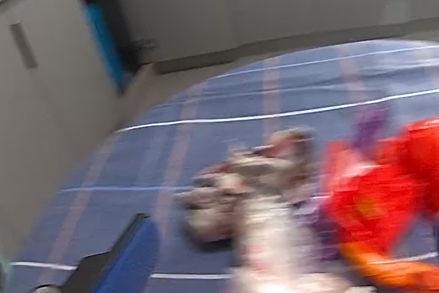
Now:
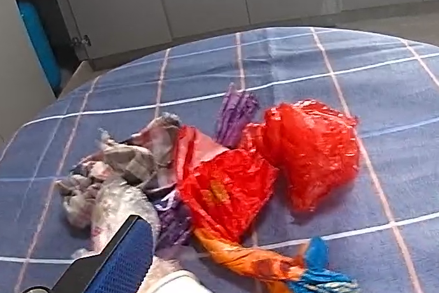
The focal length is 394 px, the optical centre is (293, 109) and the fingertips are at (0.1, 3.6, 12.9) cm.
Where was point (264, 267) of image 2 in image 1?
[419, 279]
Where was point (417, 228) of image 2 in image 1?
out of view
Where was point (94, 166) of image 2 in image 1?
[221, 179]
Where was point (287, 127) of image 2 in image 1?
[436, 144]
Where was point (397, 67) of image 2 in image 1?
out of view
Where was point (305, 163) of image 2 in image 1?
out of view
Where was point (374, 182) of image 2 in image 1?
out of view
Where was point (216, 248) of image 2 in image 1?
[366, 261]
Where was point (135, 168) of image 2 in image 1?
[270, 182]
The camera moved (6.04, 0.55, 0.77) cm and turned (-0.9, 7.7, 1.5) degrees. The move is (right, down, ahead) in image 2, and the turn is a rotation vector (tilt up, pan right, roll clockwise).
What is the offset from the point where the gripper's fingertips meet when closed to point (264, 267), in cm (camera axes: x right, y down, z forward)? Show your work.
Same point in image 1: (419, 279)
Lens distortion: too large to triangulate
Estimated depth ≈ 19.7 cm
Right of the camera ≈ -1.5 cm
Down from the camera ≈ 8.4 cm
Offset = (right, down, depth) - fingertips = (-1.5, 8.4, 19.7) - (0.1, 3.6, 12.9) = (-1.6, 4.8, 6.8) cm
Between the fingers? no
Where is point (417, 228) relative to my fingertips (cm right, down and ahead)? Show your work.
Same point in image 1: out of view, so can't triangulate
Estimated depth ≈ 22.7 cm
Right of the camera ≈ 7.7 cm
Down from the camera ≈ 7.4 cm
Offset = (right, down, depth) - fingertips = (7.7, 7.4, 22.7) - (0.1, 3.6, 12.9) = (7.6, 3.8, 9.8) cm
Between the fingers? no
